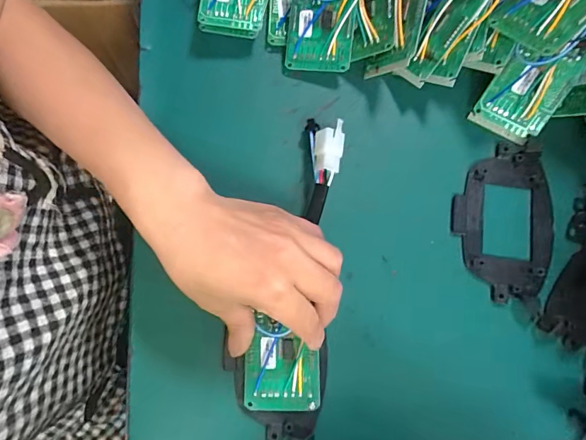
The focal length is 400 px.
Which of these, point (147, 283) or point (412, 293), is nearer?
point (147, 283)

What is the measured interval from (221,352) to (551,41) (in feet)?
0.97

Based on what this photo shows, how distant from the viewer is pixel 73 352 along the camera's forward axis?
0.955 ft

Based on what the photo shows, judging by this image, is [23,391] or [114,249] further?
[114,249]

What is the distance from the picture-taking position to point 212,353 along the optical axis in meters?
0.28

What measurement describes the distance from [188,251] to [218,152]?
0.407 feet

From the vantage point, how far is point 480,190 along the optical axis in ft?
1.02

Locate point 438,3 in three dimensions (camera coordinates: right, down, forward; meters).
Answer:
(0.099, -0.151, 0.284)

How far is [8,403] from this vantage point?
0.23 m

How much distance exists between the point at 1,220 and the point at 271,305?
0.506 feet

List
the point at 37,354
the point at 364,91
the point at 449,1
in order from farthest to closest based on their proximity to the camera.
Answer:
the point at 364,91
the point at 449,1
the point at 37,354

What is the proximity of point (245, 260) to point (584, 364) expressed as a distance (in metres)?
0.25

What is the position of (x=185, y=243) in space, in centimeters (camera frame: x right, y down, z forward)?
(-6.0, 1.2, 21.4)

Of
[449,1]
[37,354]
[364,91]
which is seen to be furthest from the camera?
[364,91]

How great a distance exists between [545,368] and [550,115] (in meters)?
0.18

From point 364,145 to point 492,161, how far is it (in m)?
0.09

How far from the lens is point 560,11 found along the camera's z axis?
10.48 inches

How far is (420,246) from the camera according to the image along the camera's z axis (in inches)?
11.84

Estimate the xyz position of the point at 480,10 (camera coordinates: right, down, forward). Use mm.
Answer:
(122, -138, 271)

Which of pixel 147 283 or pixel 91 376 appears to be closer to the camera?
pixel 147 283

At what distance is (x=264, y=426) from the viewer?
0.896 feet

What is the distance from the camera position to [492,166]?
12.36 inches

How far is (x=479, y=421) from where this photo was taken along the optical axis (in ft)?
0.97
